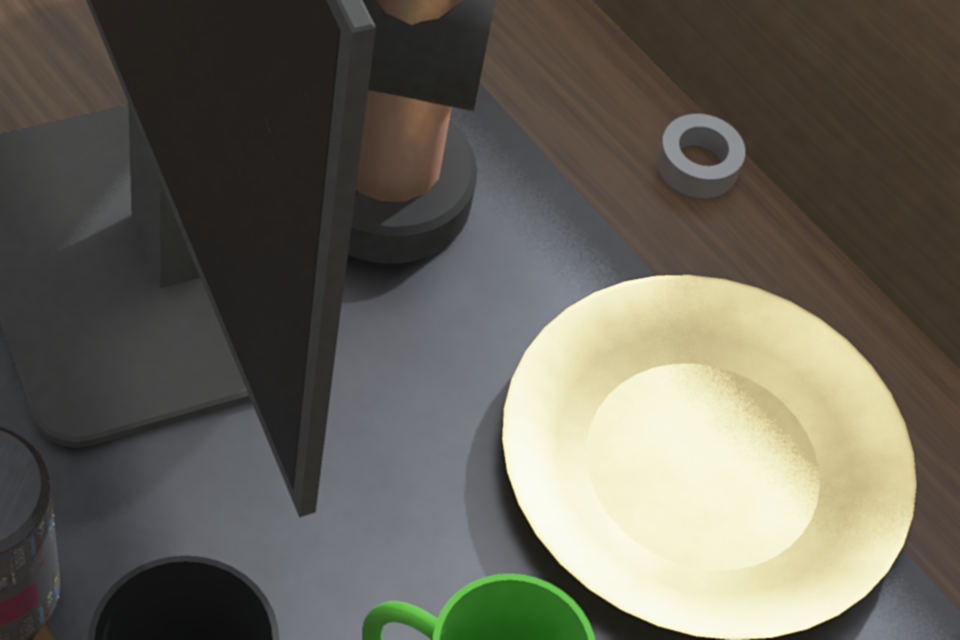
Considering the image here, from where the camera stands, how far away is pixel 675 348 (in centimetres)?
114.5

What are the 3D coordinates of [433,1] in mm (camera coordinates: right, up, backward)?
(-24, 165, -1016)

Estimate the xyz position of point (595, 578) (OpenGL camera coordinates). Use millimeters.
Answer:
(61, -137, -1038)

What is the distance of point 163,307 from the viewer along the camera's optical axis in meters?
1.112

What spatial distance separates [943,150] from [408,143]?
50.9 cm

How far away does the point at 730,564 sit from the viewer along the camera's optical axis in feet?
3.517

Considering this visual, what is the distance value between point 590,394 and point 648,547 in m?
0.099

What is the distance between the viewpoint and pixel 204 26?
80.9cm

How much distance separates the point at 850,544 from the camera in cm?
107.8

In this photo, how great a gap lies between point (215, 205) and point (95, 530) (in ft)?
0.799

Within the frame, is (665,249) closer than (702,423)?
No

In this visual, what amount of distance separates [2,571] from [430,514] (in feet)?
0.808

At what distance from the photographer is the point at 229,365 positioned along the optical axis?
1.096 metres

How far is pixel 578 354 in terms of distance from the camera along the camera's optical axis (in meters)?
1.125

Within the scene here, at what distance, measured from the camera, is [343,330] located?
1131 mm

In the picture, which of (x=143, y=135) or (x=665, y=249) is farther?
(x=665, y=249)

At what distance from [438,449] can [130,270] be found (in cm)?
20.5

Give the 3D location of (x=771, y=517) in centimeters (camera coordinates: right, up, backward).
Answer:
(16.2, -11.0, -109.2)

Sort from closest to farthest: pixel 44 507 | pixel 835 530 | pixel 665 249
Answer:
pixel 44 507 < pixel 835 530 < pixel 665 249

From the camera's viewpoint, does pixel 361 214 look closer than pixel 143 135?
No

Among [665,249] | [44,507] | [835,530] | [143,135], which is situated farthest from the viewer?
[665,249]

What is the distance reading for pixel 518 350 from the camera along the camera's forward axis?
1.139 m

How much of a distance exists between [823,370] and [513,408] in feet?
0.620
